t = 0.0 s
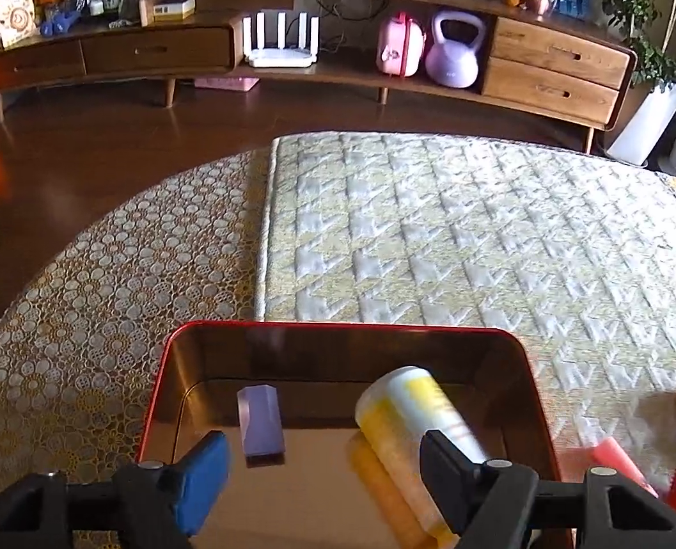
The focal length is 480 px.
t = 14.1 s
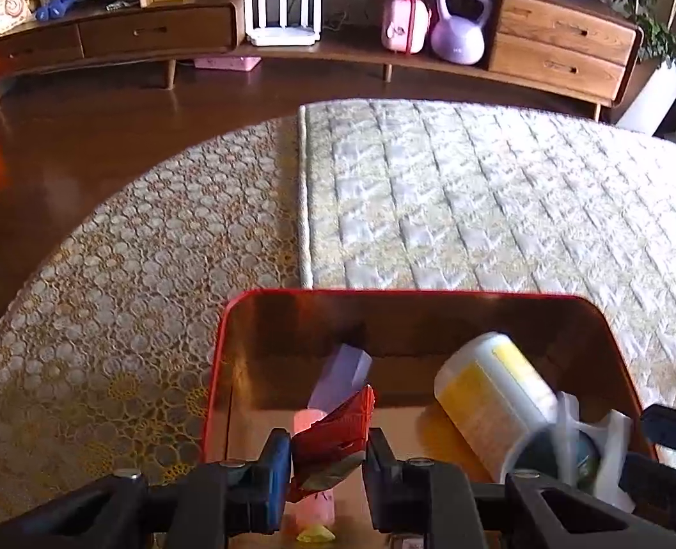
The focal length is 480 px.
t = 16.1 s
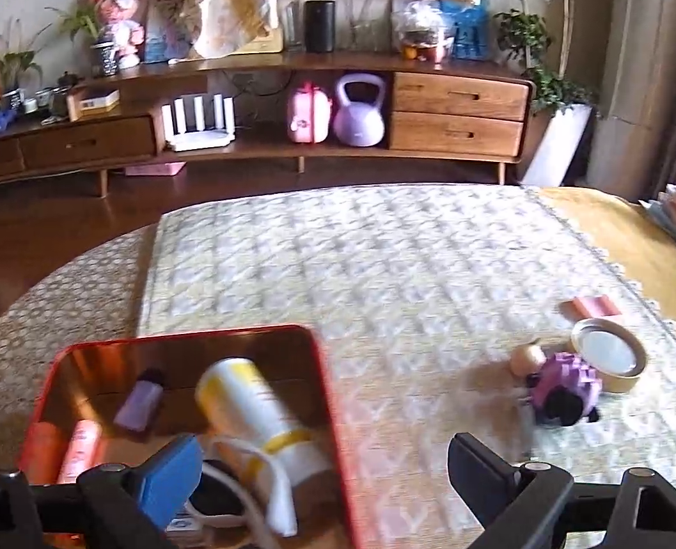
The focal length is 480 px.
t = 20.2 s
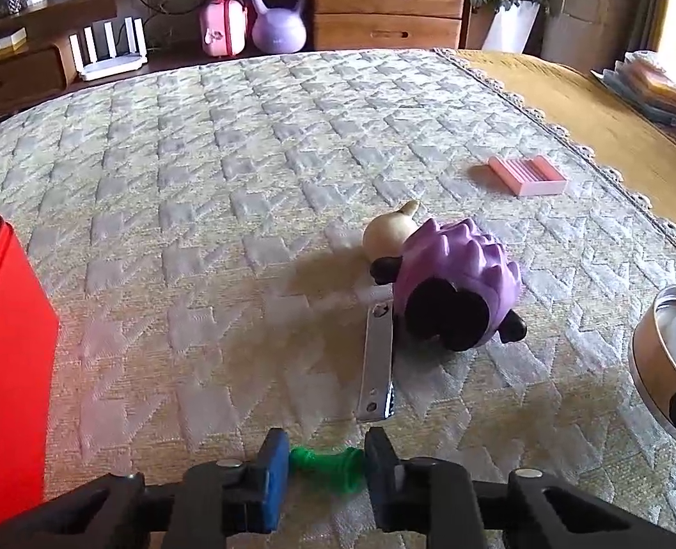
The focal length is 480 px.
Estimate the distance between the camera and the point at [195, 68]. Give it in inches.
Roughly 17.6 inches
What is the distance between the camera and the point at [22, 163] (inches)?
Roughly 12.6 inches
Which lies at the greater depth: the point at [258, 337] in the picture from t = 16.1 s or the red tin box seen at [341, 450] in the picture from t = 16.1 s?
The point at [258, 337] in the picture from t = 16.1 s
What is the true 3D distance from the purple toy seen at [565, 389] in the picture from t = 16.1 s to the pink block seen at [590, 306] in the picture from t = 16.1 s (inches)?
Roughly 6.7 inches
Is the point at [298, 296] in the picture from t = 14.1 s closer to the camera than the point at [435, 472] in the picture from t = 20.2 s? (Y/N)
N
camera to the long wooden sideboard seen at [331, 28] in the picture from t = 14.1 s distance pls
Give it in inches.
Roughly 63.4 inches
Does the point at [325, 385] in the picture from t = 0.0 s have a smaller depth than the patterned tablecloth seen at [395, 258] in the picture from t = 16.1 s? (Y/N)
Y
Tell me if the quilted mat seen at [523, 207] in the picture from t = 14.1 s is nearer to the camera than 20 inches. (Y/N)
Y
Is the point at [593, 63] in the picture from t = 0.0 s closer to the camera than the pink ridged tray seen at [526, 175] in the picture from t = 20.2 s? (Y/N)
N
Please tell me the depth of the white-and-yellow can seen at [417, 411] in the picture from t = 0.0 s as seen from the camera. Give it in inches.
Roughly 8.4 inches
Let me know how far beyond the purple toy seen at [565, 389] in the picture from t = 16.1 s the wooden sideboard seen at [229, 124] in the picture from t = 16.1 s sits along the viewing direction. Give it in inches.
Roughly 55.6 inches
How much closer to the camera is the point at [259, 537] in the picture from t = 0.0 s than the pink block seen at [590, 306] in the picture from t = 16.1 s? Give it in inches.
8.9 inches
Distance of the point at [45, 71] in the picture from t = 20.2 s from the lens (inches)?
Roughly 50.6 inches
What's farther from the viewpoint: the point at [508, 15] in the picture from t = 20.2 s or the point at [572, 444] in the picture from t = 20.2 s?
The point at [508, 15] in the picture from t = 20.2 s
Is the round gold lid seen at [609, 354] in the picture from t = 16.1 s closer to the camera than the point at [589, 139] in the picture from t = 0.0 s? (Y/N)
Y
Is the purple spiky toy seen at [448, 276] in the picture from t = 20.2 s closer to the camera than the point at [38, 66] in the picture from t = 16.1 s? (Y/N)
Y
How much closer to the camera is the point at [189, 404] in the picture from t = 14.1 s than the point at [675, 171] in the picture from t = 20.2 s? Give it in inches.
4.7 inches
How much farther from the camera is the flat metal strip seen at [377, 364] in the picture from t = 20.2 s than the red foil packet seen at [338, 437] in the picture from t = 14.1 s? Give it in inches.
2.1 inches
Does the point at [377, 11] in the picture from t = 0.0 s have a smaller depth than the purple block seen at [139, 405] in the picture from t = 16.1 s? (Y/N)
N
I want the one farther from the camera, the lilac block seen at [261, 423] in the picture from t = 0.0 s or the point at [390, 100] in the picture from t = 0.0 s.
The point at [390, 100] in the picture from t = 0.0 s
